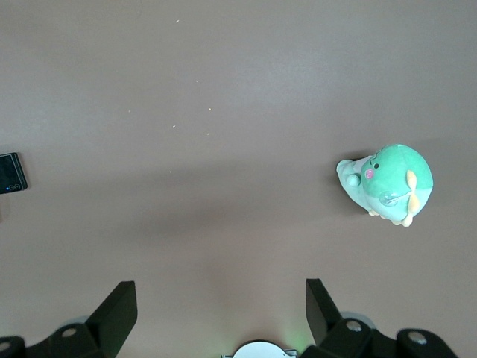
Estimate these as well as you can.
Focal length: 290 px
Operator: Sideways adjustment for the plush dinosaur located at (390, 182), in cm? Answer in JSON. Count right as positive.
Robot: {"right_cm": 24.5}
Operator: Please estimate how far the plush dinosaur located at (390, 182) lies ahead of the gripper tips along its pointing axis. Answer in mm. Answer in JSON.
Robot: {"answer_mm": 282}
